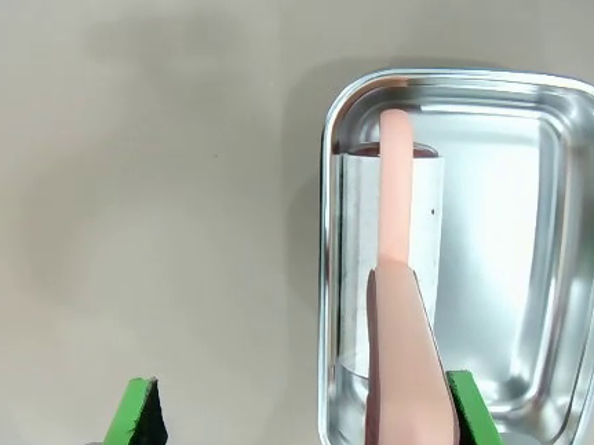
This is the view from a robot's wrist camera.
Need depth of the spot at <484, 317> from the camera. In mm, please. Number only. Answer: 248
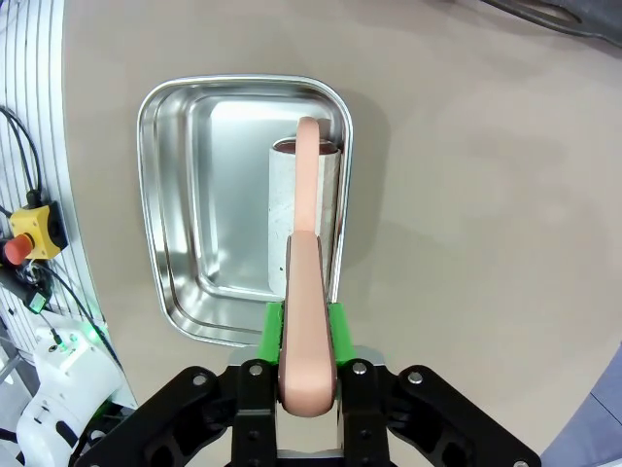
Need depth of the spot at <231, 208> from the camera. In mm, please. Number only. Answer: 265
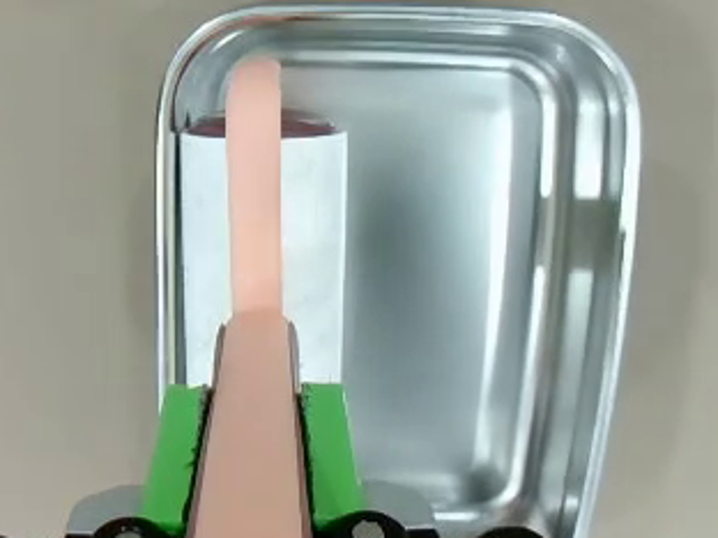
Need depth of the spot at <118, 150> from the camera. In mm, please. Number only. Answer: 271
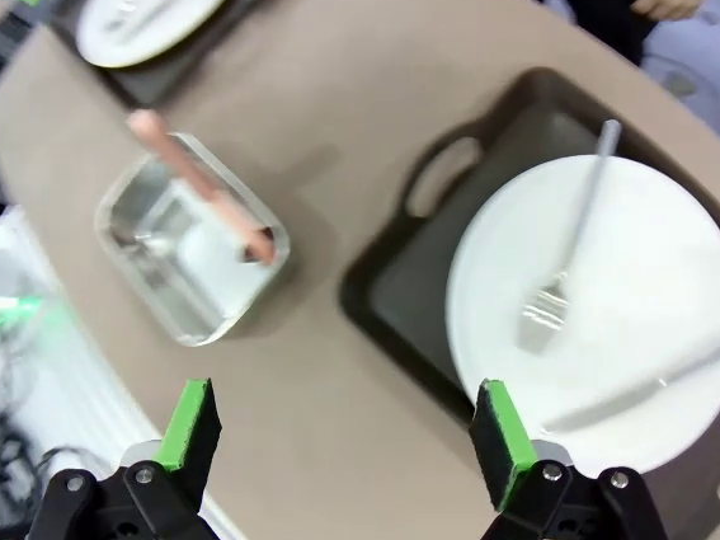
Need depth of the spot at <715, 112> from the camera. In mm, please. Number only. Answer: 1100
